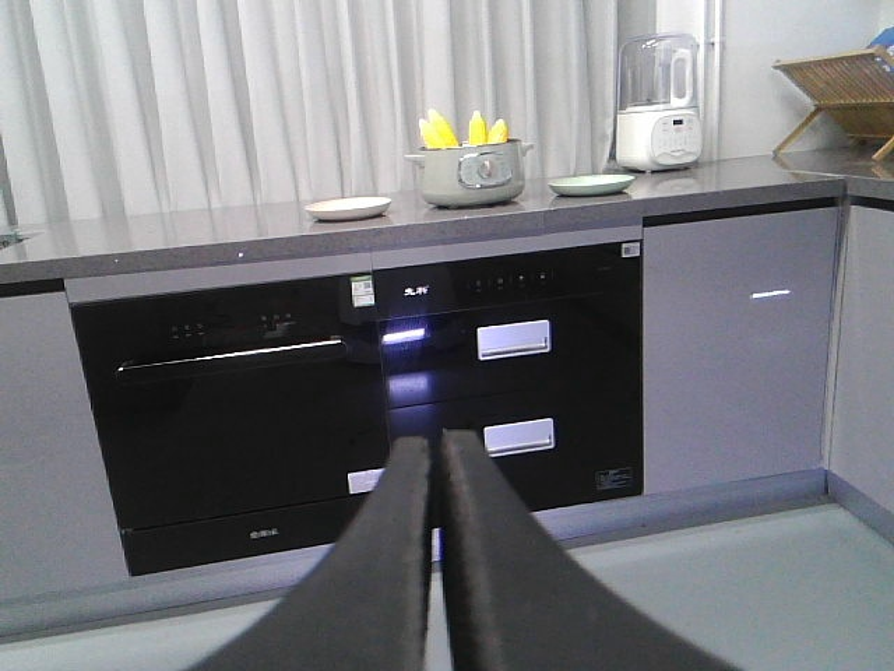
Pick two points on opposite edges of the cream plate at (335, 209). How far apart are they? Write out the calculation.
True size ≈ 17.9 cm
Edge pixels: (306, 211), (388, 207)
Size in pixels = sqrt((388 - 306)^2 + (211 - 207)^2) = 82 px
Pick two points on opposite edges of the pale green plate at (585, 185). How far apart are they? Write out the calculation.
True size ≈ 18.1 cm
Edge pixels: (549, 188), (632, 183)
Size in pixels = sqrt((632 - 549)^2 + (188 - 183)^2) = 83 px
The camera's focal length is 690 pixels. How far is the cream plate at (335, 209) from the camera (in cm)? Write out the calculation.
Depth = focal length * true size / size in pixels = 690 * 17.9 / 82 = 150.6 cm
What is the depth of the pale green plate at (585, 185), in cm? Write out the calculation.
Depth = focal length * true size / size in pixels = 690 * 18.1 / 83 = 150.5 cm
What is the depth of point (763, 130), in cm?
212.2
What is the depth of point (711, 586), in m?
1.485
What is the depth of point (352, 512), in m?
1.556
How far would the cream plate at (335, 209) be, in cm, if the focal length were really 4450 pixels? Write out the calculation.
Depth = focal length * true size / size in pixels = 4450 * 17.9 / 82 = 971.4 cm
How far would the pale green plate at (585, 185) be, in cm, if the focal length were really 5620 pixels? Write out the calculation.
Depth = focal length * true size / size in pixels = 5620 * 18.1 / 83 = 1225.6 cm
